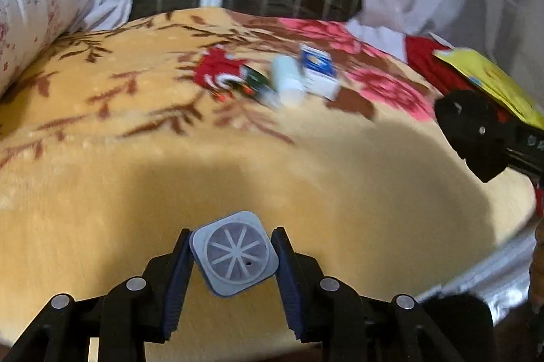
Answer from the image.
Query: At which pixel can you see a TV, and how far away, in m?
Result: no TV in view
Query: Point to the blanket, then give the depth in m.
Result: x=106, y=195, 0.156 metres
